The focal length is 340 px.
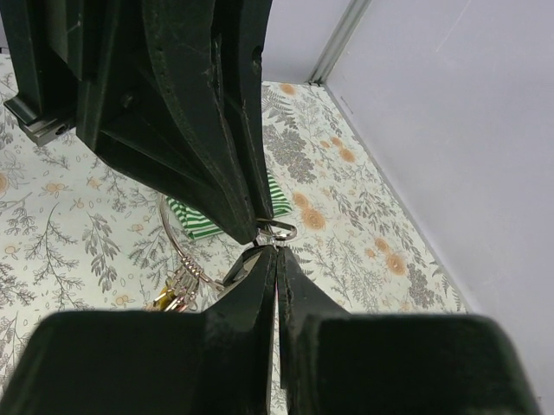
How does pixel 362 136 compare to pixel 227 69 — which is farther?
pixel 362 136

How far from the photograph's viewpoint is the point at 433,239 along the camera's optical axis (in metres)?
0.689

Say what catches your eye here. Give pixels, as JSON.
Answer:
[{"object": "keyring", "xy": [172, 239]}]

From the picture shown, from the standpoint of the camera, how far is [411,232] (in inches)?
26.64

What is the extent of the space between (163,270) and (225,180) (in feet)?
1.099

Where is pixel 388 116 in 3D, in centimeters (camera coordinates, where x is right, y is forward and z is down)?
(24.0, 75.1, -21.2)

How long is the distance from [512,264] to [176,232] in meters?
0.556

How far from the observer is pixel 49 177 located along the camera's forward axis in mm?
433

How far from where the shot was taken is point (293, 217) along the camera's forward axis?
0.568 meters

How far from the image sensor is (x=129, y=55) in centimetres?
9.5

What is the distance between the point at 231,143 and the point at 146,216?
14.62 inches

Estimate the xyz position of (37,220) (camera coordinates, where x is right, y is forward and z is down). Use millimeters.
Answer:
(-288, 398, 10)

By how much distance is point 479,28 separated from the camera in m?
0.570

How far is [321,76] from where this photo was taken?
2.953 feet

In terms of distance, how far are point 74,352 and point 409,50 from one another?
0.792 metres

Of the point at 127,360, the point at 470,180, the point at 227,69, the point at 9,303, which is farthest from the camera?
the point at 470,180

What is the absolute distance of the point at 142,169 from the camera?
0.484 feet

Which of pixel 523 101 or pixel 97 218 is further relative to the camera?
pixel 523 101
